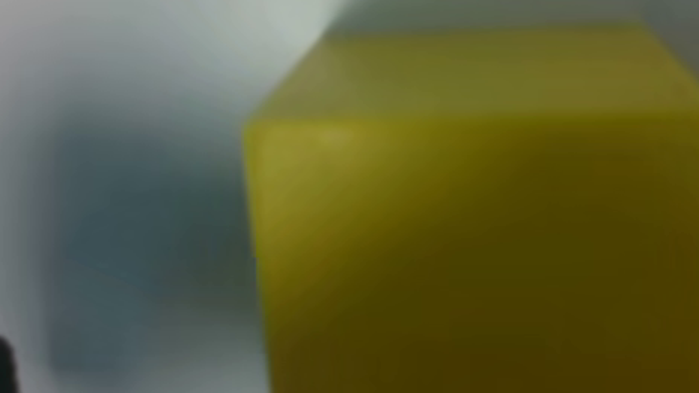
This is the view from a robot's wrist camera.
Q: how far left-right is the loose yellow cube relative to the hand
Roughly is fine.
A: Right 10 millimeters.
